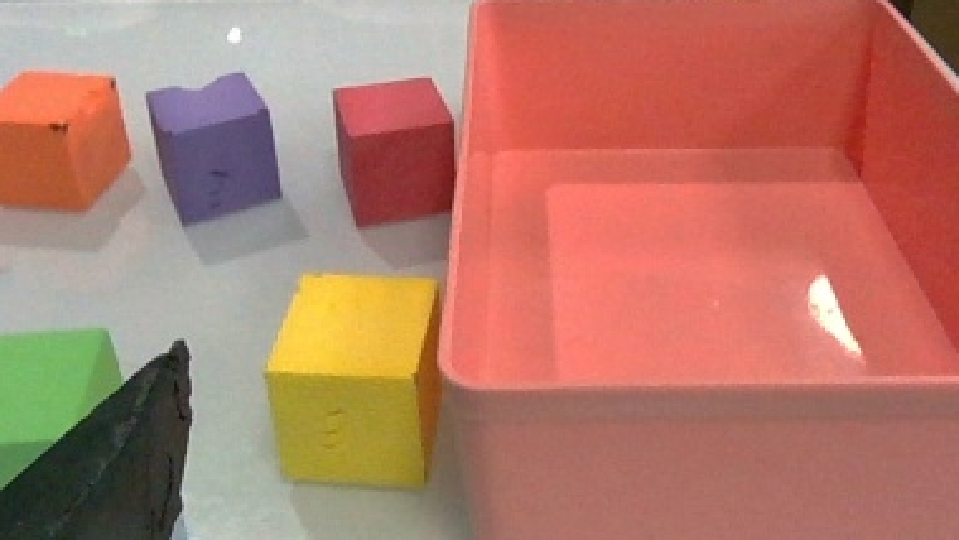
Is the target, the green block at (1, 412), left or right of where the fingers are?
left
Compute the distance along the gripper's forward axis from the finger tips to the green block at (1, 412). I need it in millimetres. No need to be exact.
192 millimeters
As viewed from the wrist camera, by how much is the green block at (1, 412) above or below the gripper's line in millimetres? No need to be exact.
201 millimeters down
